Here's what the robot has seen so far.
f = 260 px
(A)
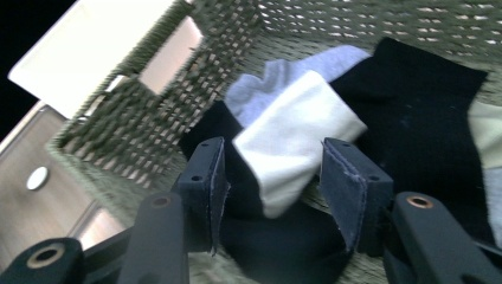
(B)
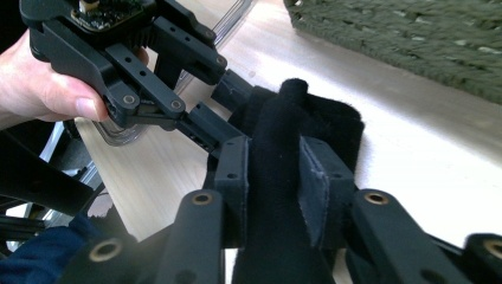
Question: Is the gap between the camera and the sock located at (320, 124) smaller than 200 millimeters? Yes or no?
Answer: yes

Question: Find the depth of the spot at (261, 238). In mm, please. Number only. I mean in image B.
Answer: 77

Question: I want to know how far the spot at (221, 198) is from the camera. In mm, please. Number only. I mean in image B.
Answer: 68

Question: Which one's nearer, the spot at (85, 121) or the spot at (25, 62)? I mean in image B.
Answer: spot at (25, 62)

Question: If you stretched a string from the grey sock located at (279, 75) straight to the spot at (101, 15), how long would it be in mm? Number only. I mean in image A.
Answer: 384

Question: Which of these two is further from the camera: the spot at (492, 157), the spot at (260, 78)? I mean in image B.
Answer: spot at (260, 78)

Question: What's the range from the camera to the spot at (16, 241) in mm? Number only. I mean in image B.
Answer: 1165

